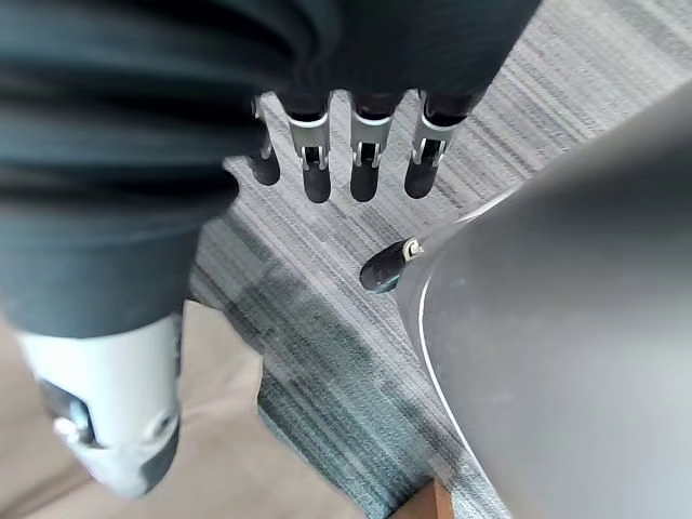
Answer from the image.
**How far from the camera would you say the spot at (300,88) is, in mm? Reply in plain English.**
Maybe 68 millimetres.

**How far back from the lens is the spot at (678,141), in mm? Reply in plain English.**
Depth: 64 millimetres.

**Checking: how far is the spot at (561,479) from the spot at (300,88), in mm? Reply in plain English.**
Around 116 millimetres, point to point.

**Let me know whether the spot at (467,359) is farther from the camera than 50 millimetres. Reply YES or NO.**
YES

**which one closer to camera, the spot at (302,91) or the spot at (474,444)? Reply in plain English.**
The spot at (302,91).

